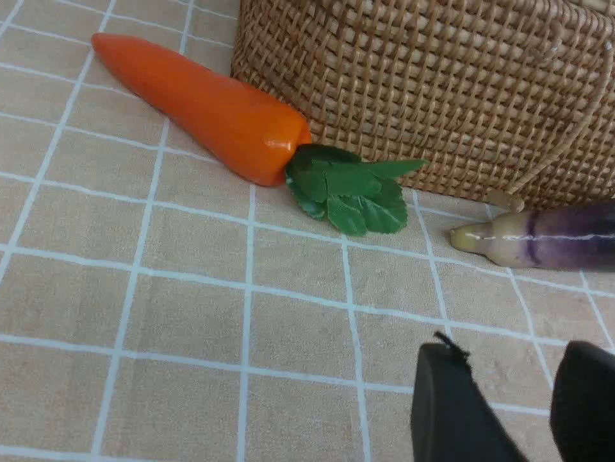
- Roughly how far is the carrot located at [204, 106] from the surface at [314, 350] in the actual scene? Roughly is fine. Tell me briefly.
- Just about 14 centimeters.
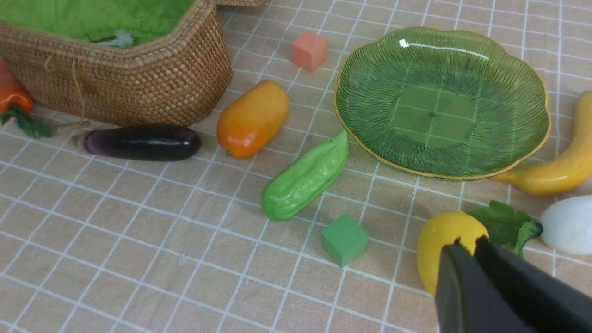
- Roughly how far is the surface at [21, 272] from the surface at [126, 212] in the actual scene? Roughly is fine. Tell me briefly.
- Just about 12 centimeters.
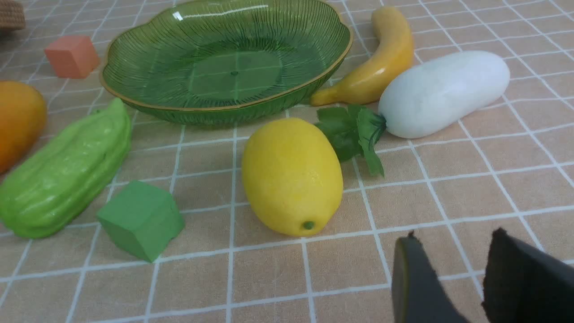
- Roughly how far is the lemon located at [291, 176] from the radish located at [444, 91] in the actual scene? Roughly is fine. Tell me briefly.
- Just about 15 centimeters.
